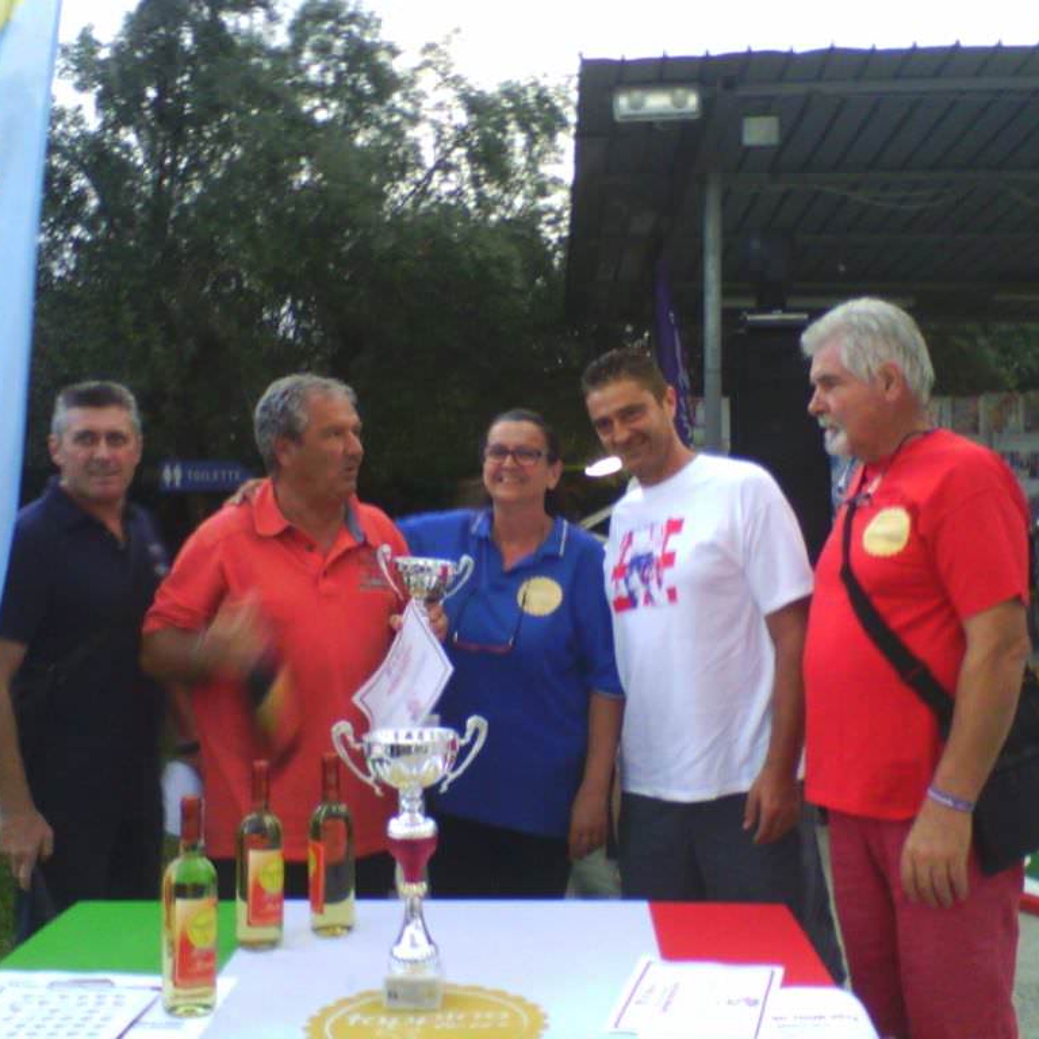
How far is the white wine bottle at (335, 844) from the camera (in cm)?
251.2
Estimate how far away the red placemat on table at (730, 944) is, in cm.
253.1
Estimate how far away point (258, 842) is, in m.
2.439
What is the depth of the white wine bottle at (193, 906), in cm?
215.8
